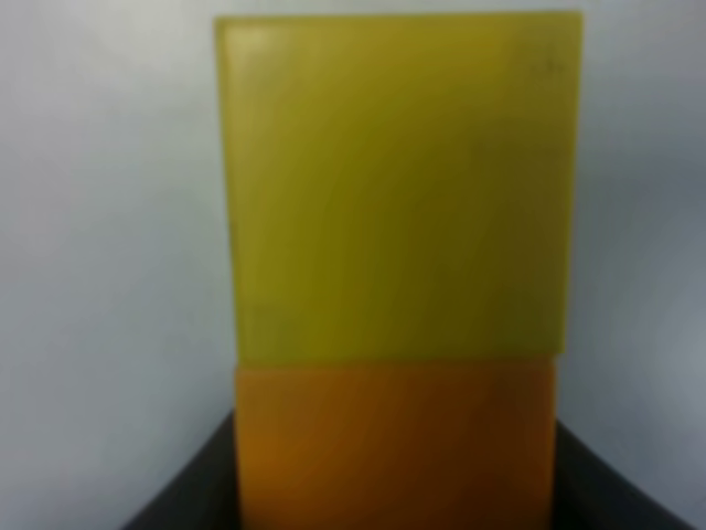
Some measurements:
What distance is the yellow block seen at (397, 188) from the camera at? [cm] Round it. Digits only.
8

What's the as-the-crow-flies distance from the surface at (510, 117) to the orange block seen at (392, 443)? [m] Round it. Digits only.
0.05

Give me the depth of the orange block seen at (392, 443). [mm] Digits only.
92

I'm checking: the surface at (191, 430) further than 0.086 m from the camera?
yes

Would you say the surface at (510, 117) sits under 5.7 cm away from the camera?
no

